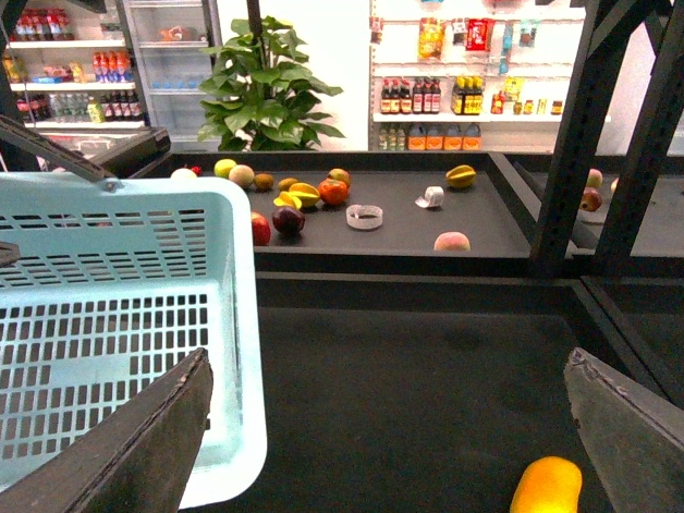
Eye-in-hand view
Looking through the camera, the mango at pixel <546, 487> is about 19 in away.
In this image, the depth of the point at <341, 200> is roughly 52 in.
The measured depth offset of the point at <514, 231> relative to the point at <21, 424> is 27 in.
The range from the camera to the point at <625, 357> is 24 in.
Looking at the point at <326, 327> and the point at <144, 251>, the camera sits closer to the point at <144, 251>.
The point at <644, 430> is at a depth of 3 in.
